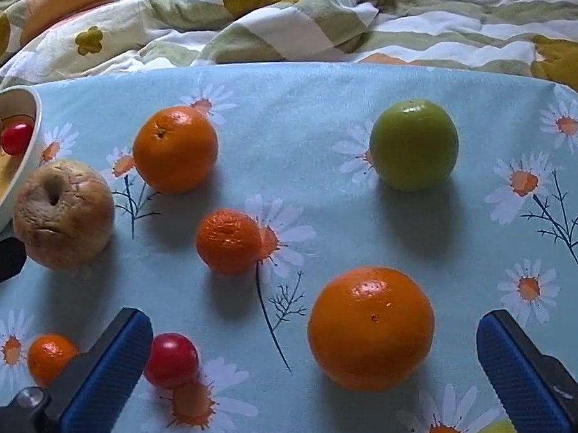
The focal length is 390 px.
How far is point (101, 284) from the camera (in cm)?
23.2
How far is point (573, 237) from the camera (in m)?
0.210
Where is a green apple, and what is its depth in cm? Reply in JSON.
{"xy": [413, 145], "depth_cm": 20.9}
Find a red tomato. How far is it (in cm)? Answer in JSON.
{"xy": [171, 360], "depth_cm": 18.0}
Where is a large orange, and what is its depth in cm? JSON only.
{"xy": [370, 327], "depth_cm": 15.6}
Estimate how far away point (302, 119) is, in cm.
28.1
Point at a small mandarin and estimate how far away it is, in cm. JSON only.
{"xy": [50, 357], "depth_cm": 17.8}
